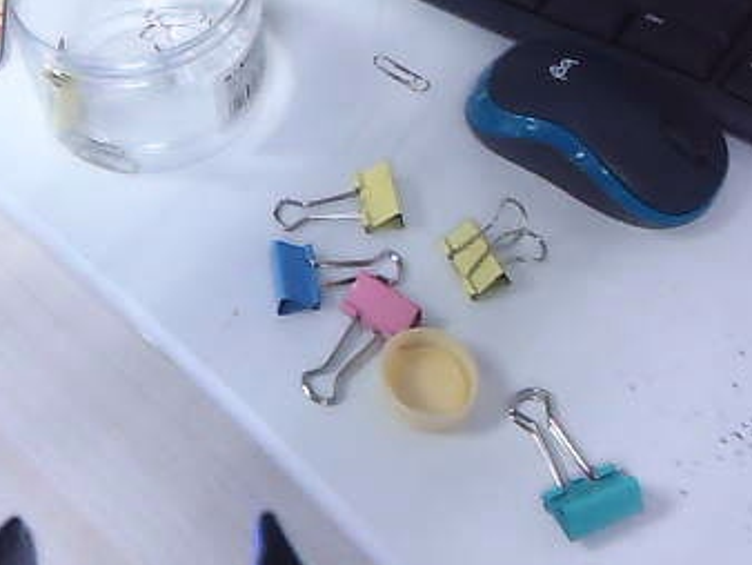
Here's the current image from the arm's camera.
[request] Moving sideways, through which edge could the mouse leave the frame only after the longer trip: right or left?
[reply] left
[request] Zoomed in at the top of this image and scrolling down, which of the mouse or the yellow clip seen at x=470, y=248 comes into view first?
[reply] the mouse
